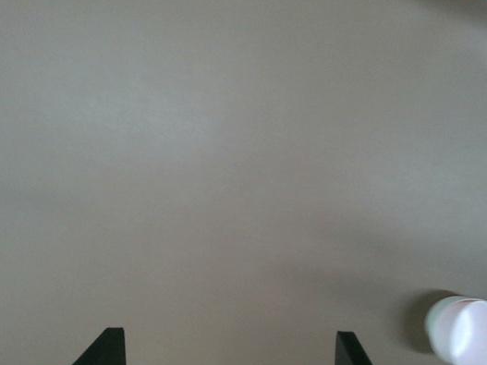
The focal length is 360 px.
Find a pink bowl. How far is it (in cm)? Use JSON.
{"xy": [470, 336], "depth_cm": 58.6}
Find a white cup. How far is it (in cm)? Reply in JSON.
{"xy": [434, 321], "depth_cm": 59.4}
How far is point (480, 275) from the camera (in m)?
0.62
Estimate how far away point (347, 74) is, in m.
0.58
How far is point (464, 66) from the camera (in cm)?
57.4
